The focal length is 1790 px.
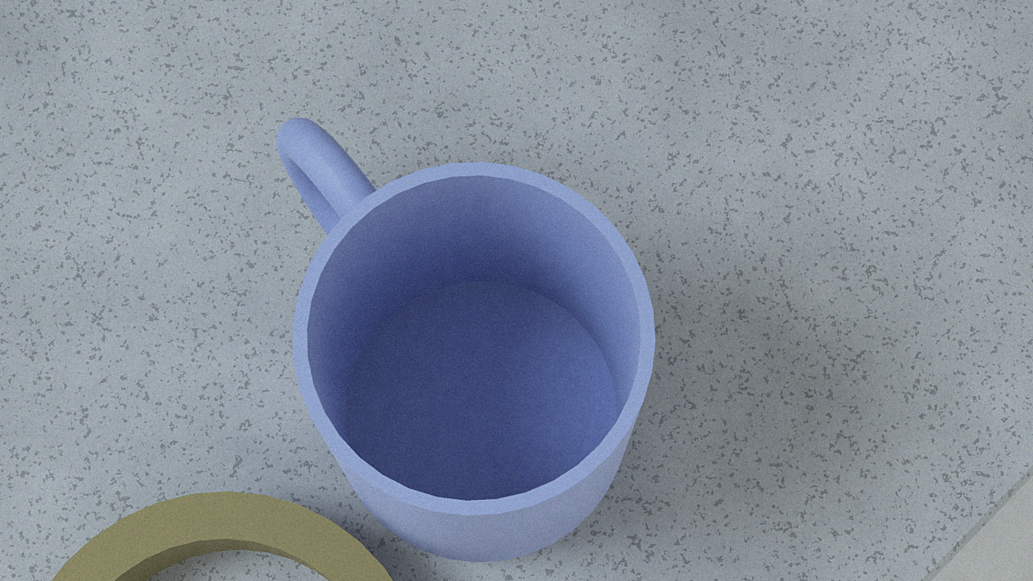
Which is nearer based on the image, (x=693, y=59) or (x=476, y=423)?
(x=476, y=423)

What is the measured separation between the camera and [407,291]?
17.81 inches

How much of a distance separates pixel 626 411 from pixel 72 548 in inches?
6.42

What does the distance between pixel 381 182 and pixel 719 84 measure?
0.095 meters

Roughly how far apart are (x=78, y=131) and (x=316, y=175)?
0.374ft

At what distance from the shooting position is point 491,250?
0.435 metres

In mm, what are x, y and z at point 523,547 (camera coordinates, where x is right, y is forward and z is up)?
(2, 432, -62)

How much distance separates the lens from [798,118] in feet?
1.574

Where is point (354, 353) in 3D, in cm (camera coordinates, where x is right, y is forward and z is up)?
(-4.1, 45.1, -1.6)

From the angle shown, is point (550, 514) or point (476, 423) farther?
point (476, 423)

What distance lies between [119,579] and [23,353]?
0.234 feet

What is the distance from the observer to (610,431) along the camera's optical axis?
365 millimetres

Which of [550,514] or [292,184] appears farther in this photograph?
[292,184]

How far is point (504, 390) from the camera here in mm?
457

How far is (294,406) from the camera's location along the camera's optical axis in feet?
1.509

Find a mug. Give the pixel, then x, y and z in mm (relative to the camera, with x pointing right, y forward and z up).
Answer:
(467, 346), at (-13, 460, -14)

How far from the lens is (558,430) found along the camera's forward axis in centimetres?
45.4

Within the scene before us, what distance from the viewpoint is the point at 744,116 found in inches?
18.89
